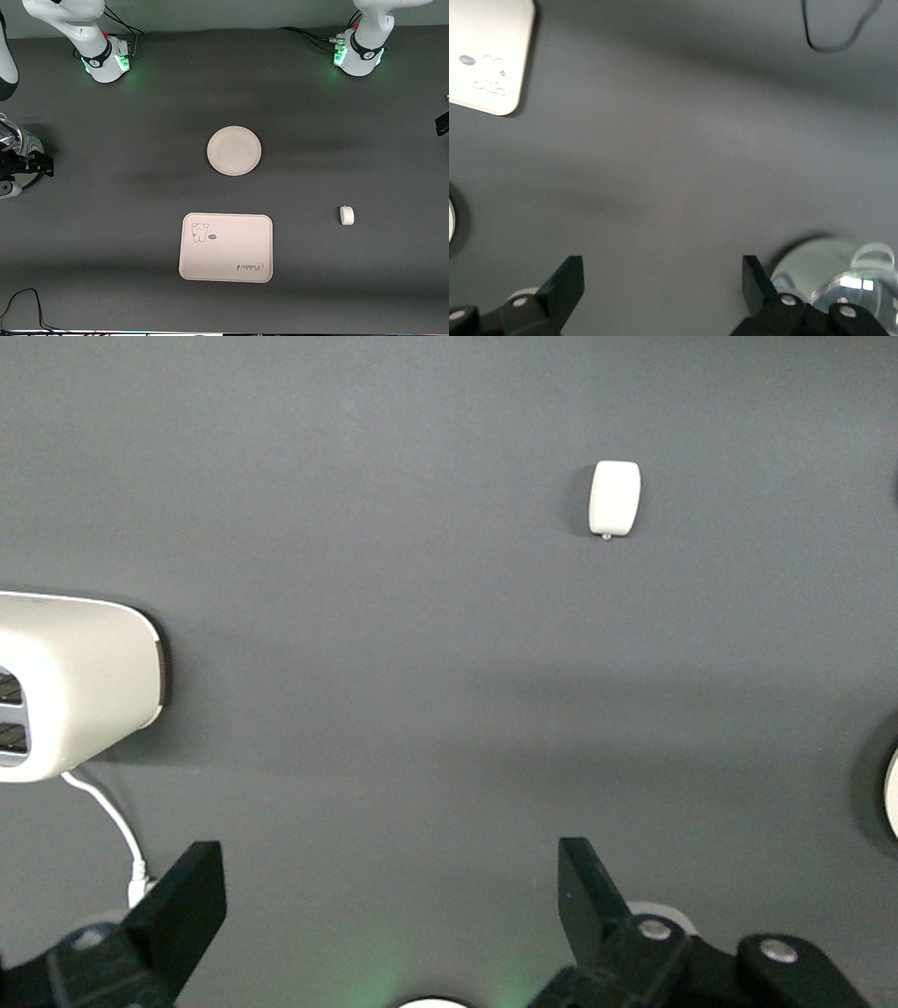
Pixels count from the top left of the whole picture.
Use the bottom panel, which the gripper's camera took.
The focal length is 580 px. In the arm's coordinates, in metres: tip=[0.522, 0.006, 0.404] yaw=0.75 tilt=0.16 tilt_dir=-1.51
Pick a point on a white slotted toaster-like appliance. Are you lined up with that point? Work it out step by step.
White slotted toaster-like appliance: at (50, 688)
Where the gripper would land: (462, 634)
Offset right in the image ≈ -0.309 m
Offset up in the image ≈ -0.013 m
Image right, in the arm's axes = (cos(yaw), sin(yaw)) = (cos(0.75), sin(0.75)) = (0.732, 0.682)
Image up, in the arm's axes = (-sin(yaw), cos(yaw)) = (-0.682, 0.732)
Move = offset right × image right + offset up × image up = -0.309 × (0.732, 0.682) + (-0.013) × (-0.682, 0.732) = (-0.217, -0.220) m
New position = tip + move = (0.522, 0.006) + (-0.217, -0.220) = (0.305, -0.214) m
Distance to move = √((-0.217)² + (-0.220)²) = 0.309 m
Lined up (within 0.02 m)? 0.309 ≥ 0.02, so no
